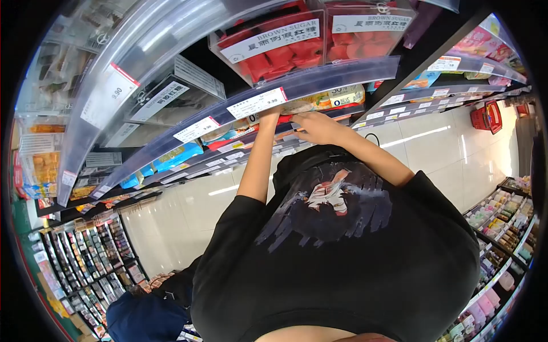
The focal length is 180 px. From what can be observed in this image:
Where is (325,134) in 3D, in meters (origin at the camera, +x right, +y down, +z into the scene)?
(0.118, -0.094, 0.402)

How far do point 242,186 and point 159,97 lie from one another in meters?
0.289

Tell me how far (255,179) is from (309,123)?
19.2 centimetres

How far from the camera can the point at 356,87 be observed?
37.0 cm

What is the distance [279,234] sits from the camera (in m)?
0.248

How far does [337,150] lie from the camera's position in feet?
1.430

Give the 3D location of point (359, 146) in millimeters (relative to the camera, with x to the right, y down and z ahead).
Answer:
(192, -63, 367)

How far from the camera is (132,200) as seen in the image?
1272 mm

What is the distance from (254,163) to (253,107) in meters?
0.163

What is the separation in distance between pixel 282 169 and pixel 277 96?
287 mm

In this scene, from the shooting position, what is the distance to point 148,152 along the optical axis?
326mm

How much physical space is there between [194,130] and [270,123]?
179 mm

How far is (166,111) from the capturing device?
8.67 inches

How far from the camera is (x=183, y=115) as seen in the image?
0.831ft

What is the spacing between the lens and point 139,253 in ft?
6.664

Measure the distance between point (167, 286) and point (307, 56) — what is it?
1111 millimetres

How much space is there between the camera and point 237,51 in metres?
0.143

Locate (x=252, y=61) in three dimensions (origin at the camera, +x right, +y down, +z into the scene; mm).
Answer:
(-27, -130, 171)
